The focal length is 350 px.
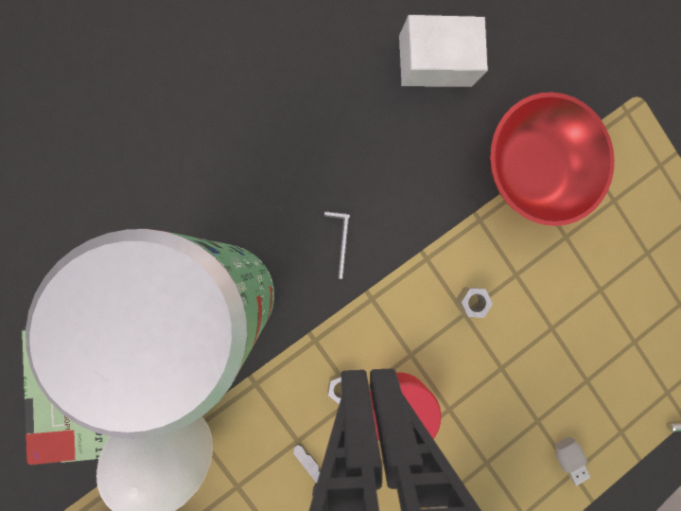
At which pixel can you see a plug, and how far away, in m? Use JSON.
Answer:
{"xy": [572, 460], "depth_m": 0.242}

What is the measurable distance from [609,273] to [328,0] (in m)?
0.28

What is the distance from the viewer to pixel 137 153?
22.2 centimetres

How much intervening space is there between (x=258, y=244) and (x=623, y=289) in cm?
26.8

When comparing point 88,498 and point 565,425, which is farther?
point 565,425

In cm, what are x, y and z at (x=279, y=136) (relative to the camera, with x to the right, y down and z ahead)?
(-4.1, -7.9, 23.2)

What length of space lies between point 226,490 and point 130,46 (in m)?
0.29

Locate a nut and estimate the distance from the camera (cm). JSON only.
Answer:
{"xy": [331, 386], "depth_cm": 22.5}

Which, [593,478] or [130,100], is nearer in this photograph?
[130,100]

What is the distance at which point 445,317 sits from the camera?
0.796 feet

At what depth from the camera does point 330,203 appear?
23.5cm

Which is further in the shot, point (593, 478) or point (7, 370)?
point (593, 478)

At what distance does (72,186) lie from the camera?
0.22 m

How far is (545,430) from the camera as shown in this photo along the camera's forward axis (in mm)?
250

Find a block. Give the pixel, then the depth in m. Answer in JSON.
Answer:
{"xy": [443, 50], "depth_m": 0.222}

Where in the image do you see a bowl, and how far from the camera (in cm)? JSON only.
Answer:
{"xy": [551, 159], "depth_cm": 24.8}

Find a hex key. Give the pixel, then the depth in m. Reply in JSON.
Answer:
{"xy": [343, 238], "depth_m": 0.233}

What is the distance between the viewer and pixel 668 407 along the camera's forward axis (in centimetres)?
26.1

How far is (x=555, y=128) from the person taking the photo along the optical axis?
0.24 meters

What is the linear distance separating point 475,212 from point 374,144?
0.09 metres

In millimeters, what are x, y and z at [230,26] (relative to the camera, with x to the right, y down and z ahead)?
(-73, -151, 229)

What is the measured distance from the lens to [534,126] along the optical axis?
24.5cm

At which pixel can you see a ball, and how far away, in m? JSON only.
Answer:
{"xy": [154, 468], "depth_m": 0.169}
